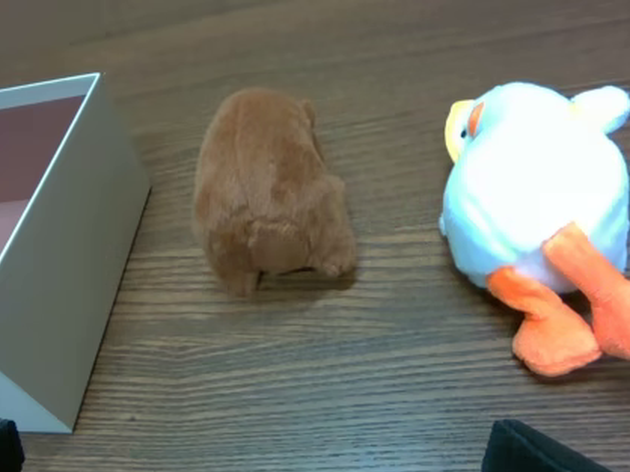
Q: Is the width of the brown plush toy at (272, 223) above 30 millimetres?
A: Yes.
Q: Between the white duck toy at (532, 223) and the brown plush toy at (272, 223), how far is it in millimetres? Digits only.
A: 113
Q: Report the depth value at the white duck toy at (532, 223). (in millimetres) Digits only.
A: 208
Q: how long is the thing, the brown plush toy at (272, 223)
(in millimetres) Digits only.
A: 98
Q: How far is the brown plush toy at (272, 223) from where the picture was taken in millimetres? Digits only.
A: 232
